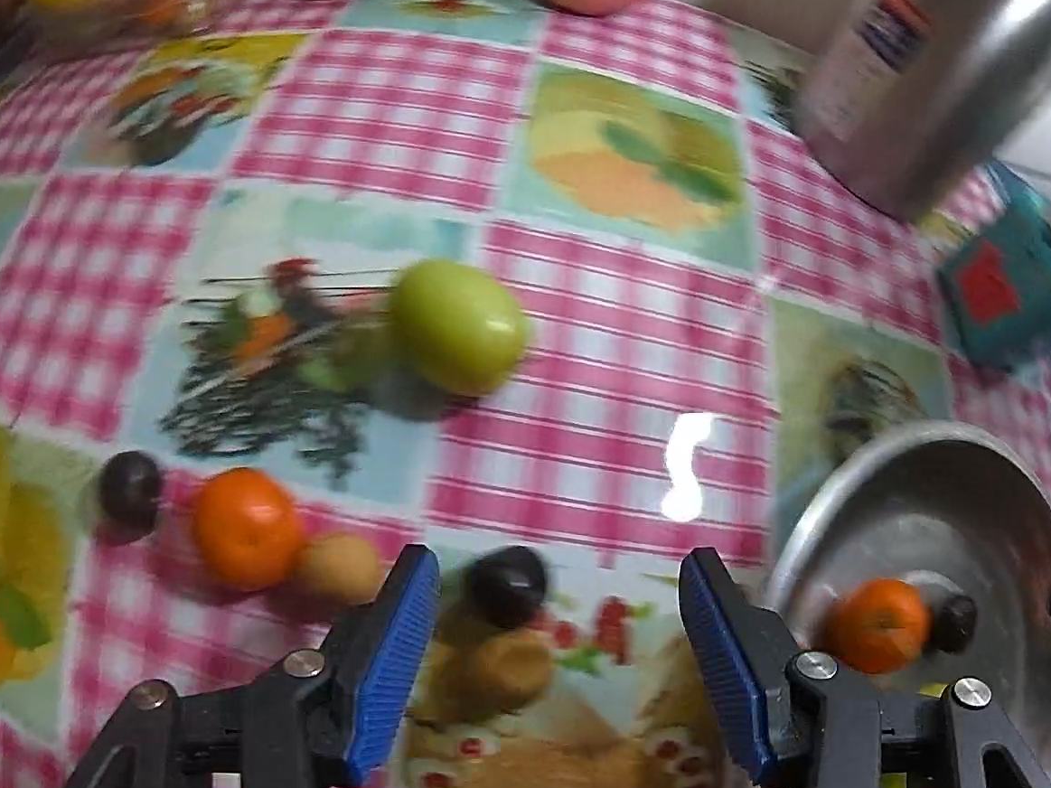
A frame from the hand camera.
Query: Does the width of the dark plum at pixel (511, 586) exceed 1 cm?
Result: Yes.
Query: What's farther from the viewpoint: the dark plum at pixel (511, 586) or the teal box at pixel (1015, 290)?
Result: teal box
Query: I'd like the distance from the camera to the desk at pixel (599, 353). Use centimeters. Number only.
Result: 20.1
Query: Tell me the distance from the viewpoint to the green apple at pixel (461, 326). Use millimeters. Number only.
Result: 158
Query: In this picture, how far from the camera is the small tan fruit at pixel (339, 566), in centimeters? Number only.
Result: 14.0
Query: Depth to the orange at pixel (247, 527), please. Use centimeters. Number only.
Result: 13.2
